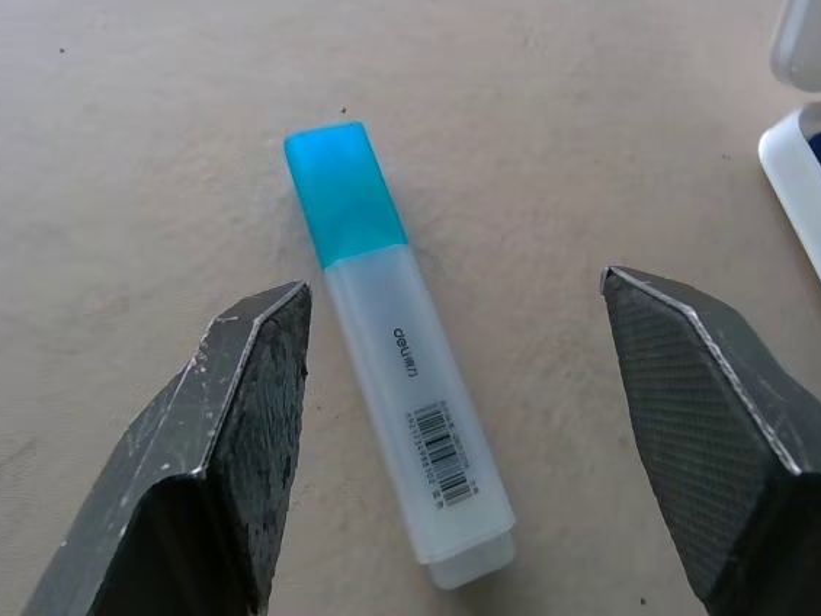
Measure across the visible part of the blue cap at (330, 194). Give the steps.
Physical size ≈ 2.1 cm
Endpoints: (302, 204), (382, 178)
Size in the image = √((382 - 302)² + (204 - 178)²) = 84 px
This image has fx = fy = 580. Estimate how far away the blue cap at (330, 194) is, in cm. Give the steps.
Distance = focal length · physical size / size in the image = 580 · 2.1 / 84 = 14.5 cm
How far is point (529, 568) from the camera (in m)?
0.125
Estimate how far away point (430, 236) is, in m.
0.156
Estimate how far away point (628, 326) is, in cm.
9.3
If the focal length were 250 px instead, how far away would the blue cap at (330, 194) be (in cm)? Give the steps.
Distance = focal length · physical size / size in the image = 250 · 2.1 / 84 = 6.2 cm
